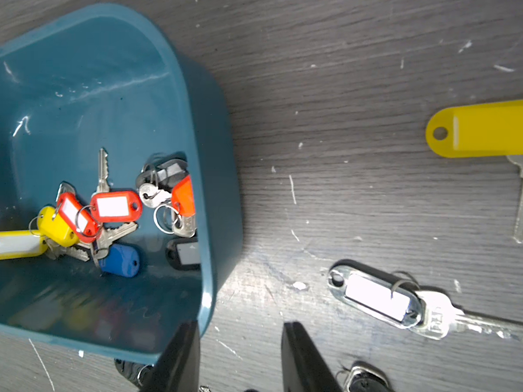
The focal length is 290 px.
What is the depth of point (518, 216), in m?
0.13
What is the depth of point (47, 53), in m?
0.17
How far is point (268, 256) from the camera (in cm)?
18.7
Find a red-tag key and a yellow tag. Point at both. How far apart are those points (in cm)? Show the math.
Red-tag key: at (118, 205), depth: about 22.1 cm
Yellow tag: at (516, 126), depth: about 12.6 cm
Difference in the image plane: about 21.9 cm
Depth difference = 22.1 - 12.6 = 9.5 cm
Total distance = sqrt(difference in the image plane^2 + depth difference^2) = sqrt(21.9^2 + 9.5^2) = 23.9 cm
